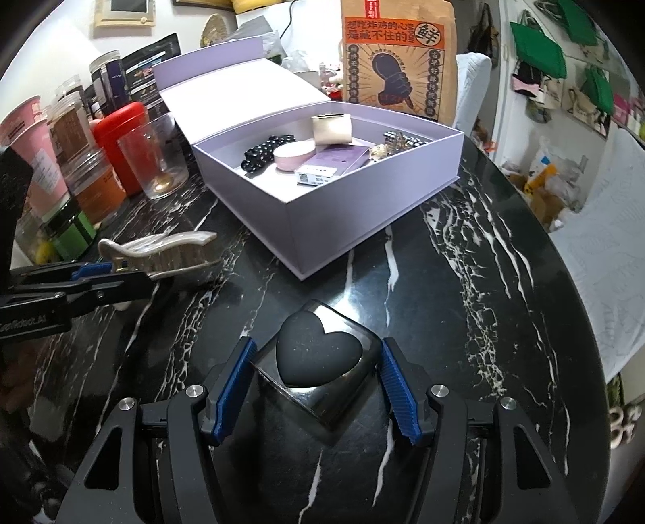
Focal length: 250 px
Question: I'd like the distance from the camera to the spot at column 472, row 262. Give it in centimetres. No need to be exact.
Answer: 16 cm.

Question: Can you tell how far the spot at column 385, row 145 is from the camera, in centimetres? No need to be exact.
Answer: 22 cm.

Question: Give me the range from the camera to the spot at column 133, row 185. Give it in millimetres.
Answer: 306 mm.

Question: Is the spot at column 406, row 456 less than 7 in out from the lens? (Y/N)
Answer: Y.

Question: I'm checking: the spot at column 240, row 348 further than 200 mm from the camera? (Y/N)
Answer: N.

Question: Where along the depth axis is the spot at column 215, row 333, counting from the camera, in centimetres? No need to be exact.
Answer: 14 cm.

